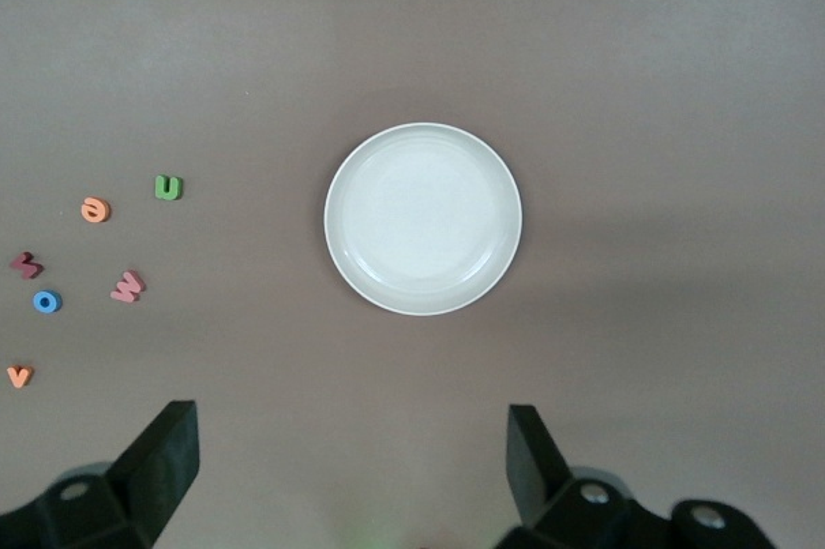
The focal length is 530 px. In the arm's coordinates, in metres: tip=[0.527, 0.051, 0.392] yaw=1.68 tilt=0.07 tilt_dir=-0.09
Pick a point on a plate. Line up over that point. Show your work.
Plate: at (423, 205)
Going straight down, the gripper lands at: (383, 212)
Offset right in the picture: about 0.041 m
Offset up in the picture: about 0.008 m
Picture right, in the arm's axes = (cos(yaw), sin(yaw)) = (cos(1.68), sin(1.68)) = (-0.109, 0.994)
Picture up, in the arm's axes = (-sin(yaw), cos(yaw)) = (-0.994, -0.109)
Move = offset right * picture right + offset up * picture up = 0.041 * (-0.109, 0.994) + 0.008 * (-0.994, -0.109) = (-0.012, 0.040) m
New position = tip + move = (0.527, 0.051) + (-0.012, 0.040) = (0.515, 0.091) m
Length of the move = sqrt((-0.012)^2 + 0.040^2) = 0.042 m
Lined up to begin with (within 0.02 m)? 0.042 >= 0.02, so no
